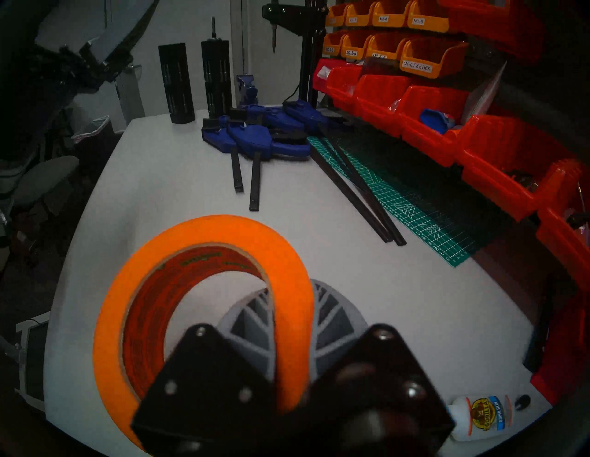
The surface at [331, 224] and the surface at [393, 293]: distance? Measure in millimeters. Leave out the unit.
114
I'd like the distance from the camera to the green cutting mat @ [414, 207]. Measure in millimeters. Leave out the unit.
330
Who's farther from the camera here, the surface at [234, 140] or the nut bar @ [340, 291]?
not in frame
